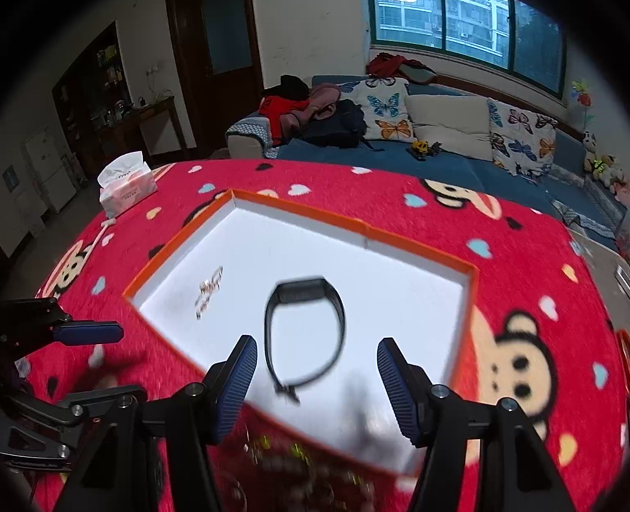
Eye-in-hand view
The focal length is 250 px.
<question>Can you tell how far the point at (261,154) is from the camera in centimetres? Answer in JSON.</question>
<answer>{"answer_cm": 122.1}</answer>
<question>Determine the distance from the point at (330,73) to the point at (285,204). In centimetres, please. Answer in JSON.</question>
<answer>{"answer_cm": 183.9}</answer>
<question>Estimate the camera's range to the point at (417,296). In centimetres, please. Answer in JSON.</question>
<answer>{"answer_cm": 22.0}</answer>
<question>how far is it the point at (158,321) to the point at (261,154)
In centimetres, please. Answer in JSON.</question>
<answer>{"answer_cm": 117.4}</answer>
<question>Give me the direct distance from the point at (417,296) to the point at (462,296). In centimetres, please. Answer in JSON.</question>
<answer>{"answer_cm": 4.8}</answer>
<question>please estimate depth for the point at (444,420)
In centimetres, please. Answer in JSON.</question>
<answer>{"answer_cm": 6.0}</answer>
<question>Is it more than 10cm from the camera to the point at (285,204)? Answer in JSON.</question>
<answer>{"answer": true}</answer>
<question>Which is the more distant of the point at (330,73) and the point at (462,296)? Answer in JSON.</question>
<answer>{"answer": "point at (330,73)"}</answer>
